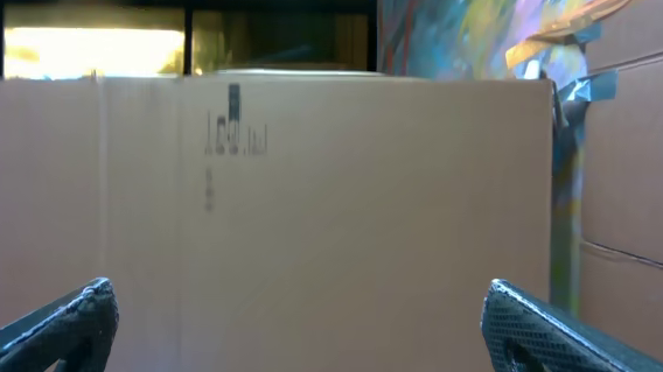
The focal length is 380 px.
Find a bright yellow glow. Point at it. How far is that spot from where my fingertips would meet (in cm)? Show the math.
Where the fingertips would meet: at (296, 299), depth ~ 9.5 cm
Bright yellow glow: at (56, 53), depth ~ 244.7 cm
Ahead = object depth - fingertip depth = 244.7 - 9.5 = 235.2 cm
Right of the fingertips ~ -157.2 cm
Down from the fingertips ~ -73.4 cm
Distance = sqrt(ahead**2 + right**2 + down**2) = sqrt(235.2**2 + (-157.2)**2 + (-73.4)**2) = 292.3 cm
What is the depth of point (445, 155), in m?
0.666
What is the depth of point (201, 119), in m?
0.670
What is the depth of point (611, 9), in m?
0.636
